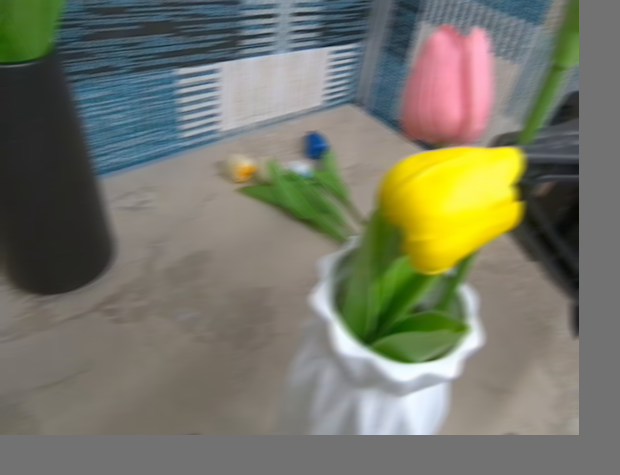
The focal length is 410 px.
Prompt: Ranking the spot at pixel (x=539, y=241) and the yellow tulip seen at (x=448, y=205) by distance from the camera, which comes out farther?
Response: spot at pixel (x=539, y=241)

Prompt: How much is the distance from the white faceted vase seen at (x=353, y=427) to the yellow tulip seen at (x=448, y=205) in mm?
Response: 100

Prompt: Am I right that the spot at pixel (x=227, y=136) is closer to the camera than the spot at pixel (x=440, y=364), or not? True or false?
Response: False.

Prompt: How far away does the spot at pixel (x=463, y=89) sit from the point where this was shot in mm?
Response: 153

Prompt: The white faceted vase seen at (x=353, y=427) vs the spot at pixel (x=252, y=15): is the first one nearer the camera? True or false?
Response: True.

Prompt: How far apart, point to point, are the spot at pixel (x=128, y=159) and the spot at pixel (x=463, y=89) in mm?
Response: 575

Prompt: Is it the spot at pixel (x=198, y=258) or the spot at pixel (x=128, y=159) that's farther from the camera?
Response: spot at pixel (x=128, y=159)

